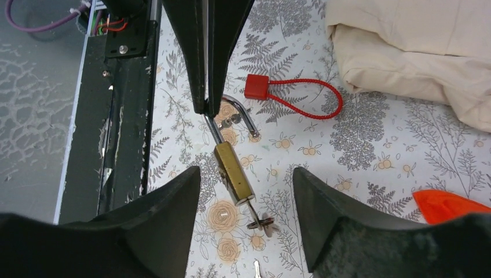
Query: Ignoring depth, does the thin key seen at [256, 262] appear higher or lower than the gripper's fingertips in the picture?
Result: Lower.
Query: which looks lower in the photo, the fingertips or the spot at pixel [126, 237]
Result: The spot at pixel [126, 237].
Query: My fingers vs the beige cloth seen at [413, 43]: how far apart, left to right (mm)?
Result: Right by 211 millimetres.
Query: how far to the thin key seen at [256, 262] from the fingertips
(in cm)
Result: About 20.5 centimetres.
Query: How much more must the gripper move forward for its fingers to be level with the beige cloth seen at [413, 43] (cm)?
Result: About 21.6 centimetres.
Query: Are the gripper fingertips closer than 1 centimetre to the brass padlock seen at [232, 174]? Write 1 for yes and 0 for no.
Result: 0
